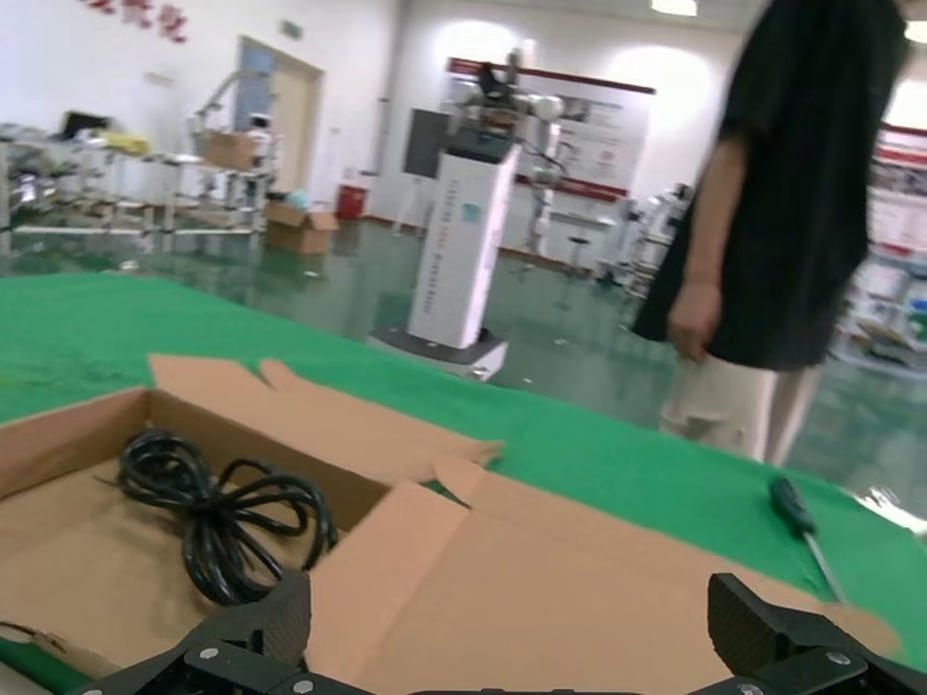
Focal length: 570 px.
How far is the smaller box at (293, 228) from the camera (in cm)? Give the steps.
Actual size ≈ 58.9 cm
Opposite edges: (268, 223), (330, 237)
Apparent size = √((330 - 268)² + (237 - 223)²) = 64 px
Depth = focal length × actual size / apparent size = 570 × 58.9 / 64 = 524.6 cm
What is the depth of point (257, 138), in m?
5.073
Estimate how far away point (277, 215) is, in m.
5.353
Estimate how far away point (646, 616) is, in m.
0.324
